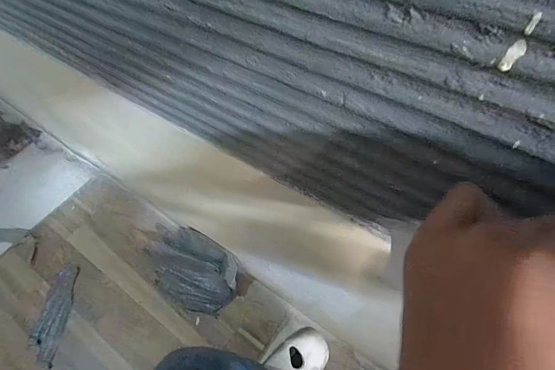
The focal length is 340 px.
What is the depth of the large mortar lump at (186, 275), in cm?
57.4
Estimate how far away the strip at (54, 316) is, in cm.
56.3
